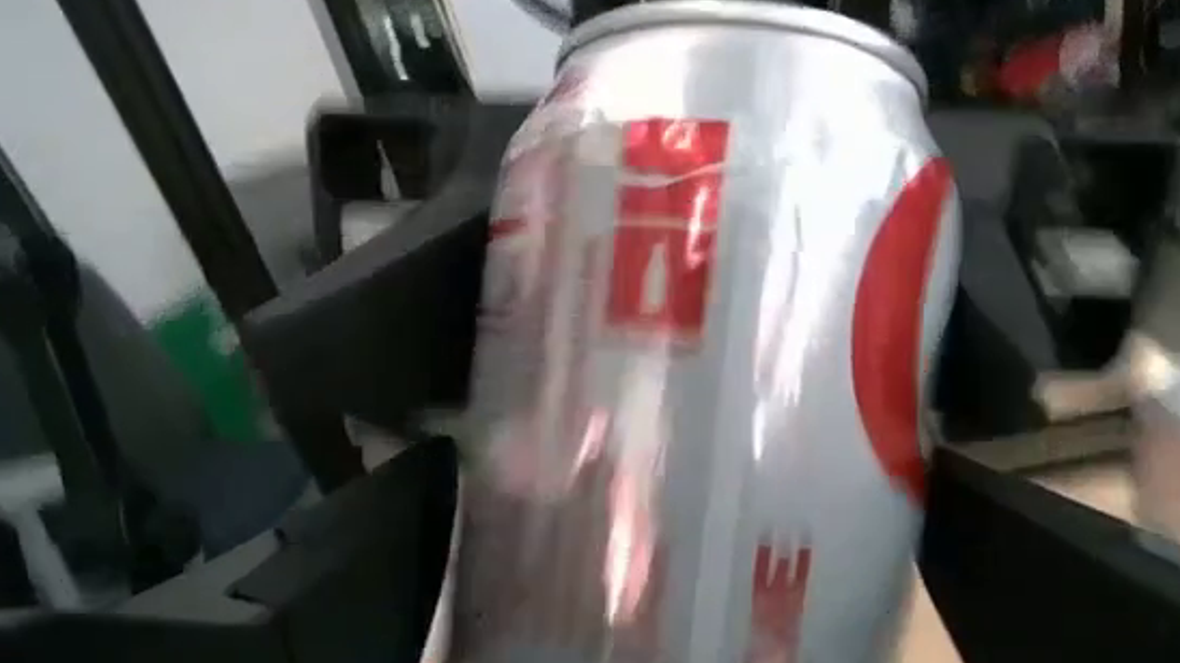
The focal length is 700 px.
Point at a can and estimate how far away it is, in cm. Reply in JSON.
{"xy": [722, 270], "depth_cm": 7.3}
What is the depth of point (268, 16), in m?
2.62
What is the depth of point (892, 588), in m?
0.08
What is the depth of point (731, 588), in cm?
7.2
